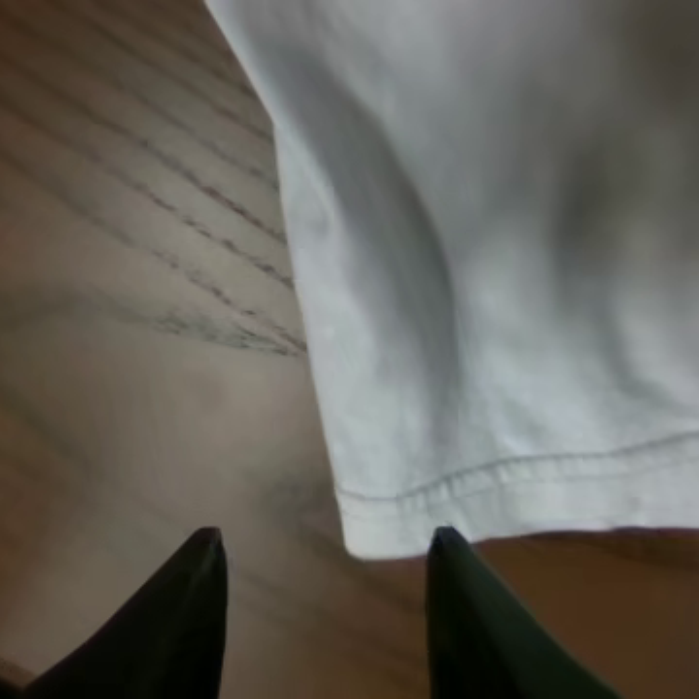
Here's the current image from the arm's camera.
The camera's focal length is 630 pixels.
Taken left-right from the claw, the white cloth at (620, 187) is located 6 cm to the right.
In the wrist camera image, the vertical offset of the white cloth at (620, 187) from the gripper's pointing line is 5 cm up.
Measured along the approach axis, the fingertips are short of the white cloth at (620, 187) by 5 cm.
